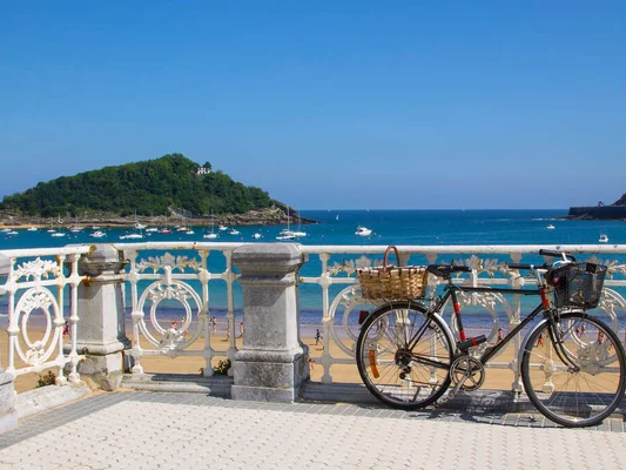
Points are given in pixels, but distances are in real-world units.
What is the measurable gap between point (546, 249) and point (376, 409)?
1860 millimetres

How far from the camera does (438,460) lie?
4316 mm

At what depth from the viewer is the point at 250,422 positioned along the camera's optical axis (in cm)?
528

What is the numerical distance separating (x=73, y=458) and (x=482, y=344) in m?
3.12

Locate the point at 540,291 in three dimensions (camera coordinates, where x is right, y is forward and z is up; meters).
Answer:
(1.68, 5.05, -0.42)

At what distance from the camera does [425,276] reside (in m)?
5.35

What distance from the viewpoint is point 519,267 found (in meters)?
5.04

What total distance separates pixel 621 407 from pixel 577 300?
1.01 m

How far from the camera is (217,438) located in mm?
4898

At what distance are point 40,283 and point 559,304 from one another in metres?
4.22

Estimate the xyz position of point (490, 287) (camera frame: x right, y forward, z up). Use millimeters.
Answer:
(1411, 5448, -416)

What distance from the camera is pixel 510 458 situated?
4.30 metres

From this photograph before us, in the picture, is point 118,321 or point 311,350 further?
point 311,350

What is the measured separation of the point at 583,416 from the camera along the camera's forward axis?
5.10 meters

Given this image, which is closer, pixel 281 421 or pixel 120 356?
pixel 281 421

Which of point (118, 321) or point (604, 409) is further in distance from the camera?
point (118, 321)

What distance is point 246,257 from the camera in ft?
19.2

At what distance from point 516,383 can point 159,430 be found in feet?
9.08

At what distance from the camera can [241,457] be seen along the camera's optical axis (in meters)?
4.50

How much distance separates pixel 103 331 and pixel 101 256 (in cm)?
70

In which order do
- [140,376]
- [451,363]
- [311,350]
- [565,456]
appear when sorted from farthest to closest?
[311,350] → [140,376] → [451,363] → [565,456]

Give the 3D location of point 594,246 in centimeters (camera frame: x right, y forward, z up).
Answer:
(214, 517, -8)

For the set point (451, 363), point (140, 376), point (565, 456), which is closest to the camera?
point (565, 456)
